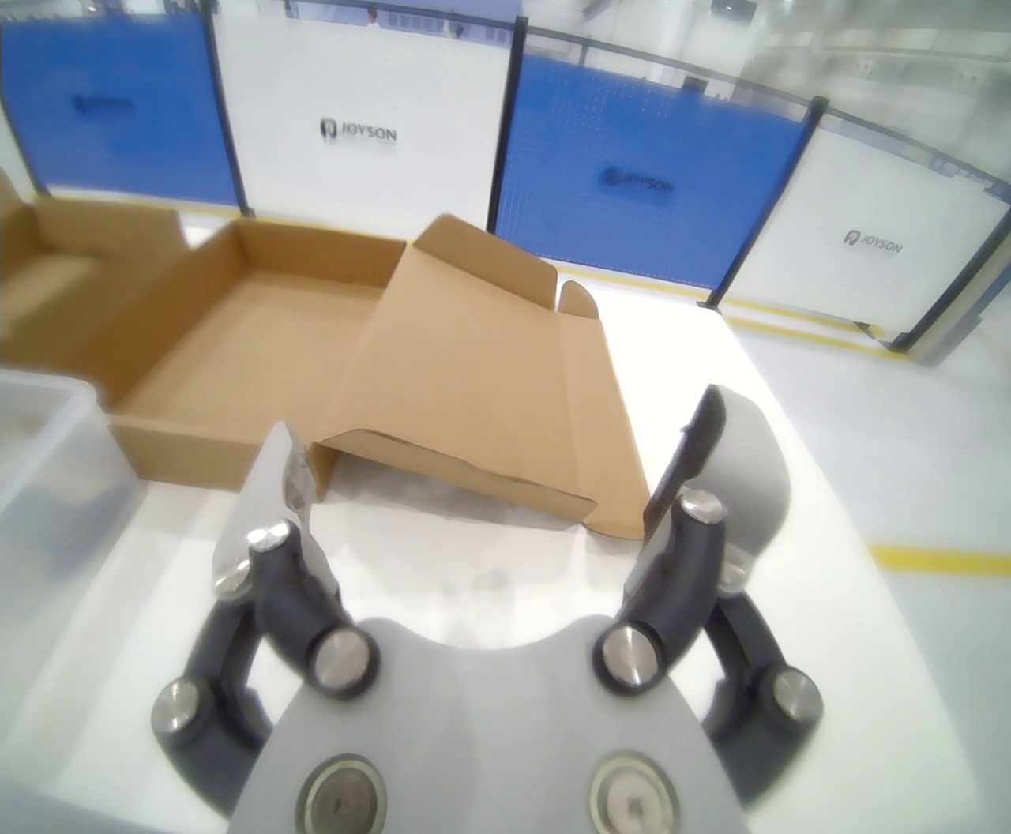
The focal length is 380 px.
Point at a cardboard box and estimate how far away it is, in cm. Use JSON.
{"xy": [433, 357], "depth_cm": 33.8}
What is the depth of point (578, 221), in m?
2.189
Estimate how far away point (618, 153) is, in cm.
192.5
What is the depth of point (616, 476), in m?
0.335
